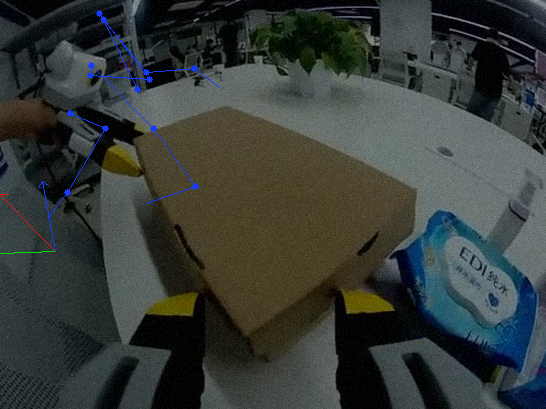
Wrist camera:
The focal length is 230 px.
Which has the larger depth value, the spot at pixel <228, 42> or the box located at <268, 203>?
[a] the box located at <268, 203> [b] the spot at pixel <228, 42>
[b] the spot at pixel <228, 42>
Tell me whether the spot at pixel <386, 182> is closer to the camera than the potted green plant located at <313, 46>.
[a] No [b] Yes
[b] Yes
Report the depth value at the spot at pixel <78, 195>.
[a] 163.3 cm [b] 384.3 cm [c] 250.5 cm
[a] 163.3 cm
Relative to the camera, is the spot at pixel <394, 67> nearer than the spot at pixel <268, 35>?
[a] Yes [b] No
[b] No
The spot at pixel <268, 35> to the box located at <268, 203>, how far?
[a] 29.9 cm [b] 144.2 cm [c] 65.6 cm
[c] 65.6 cm
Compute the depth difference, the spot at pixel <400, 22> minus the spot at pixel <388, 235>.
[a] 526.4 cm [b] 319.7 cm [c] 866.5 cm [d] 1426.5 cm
[b] 319.7 cm
